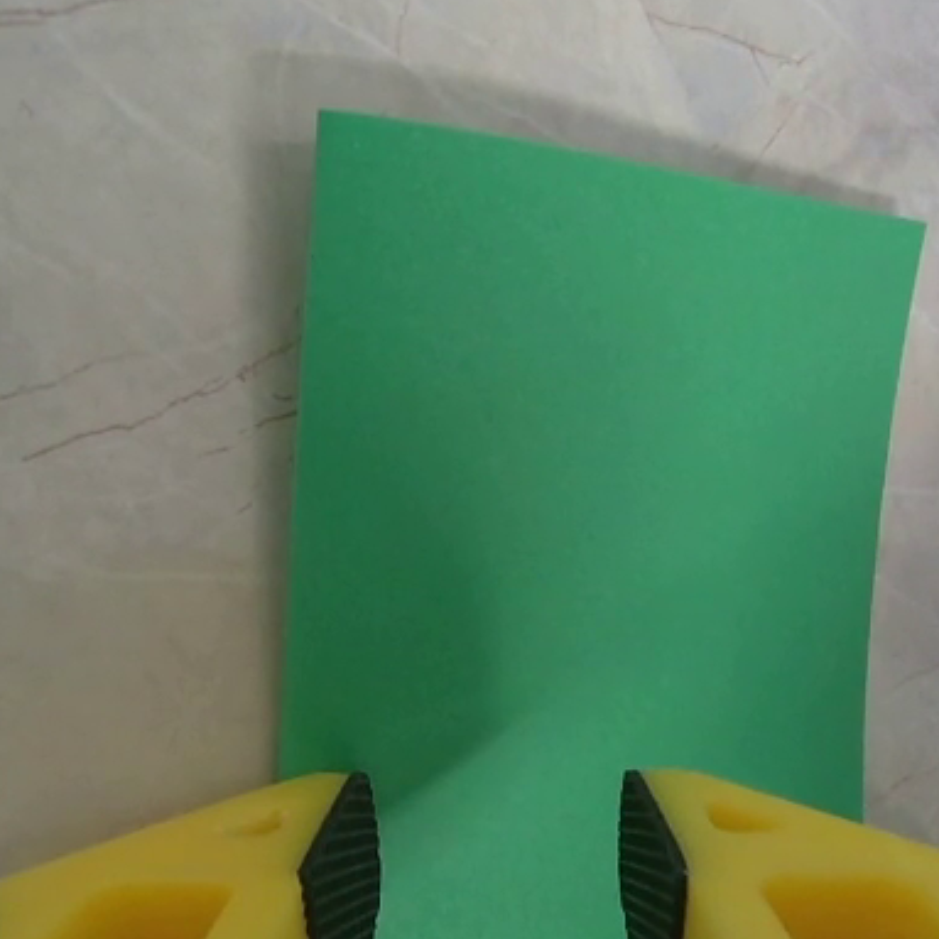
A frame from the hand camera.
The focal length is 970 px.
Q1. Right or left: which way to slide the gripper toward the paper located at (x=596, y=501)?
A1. right

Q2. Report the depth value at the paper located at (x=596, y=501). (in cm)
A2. 10.7

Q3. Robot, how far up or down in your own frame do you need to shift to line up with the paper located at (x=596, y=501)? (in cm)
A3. 2.1 up

